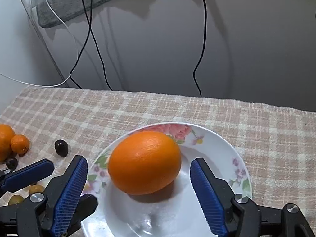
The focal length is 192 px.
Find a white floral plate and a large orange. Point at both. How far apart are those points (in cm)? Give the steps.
White floral plate: pixel (167, 228), depth: about 16.8 cm
Large orange: pixel (145, 162), depth: about 16.8 cm
Offset in the image plane: about 7.9 cm
Depth offset = 16.8 - 16.8 = 0.0 cm
Distance = sqrt(offset in the image plane^2 + depth offset^2) = sqrt(7.9^2 + 0.0^2) = 7.9 cm
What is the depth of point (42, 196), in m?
0.071
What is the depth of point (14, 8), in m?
0.418
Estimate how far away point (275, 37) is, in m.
0.286
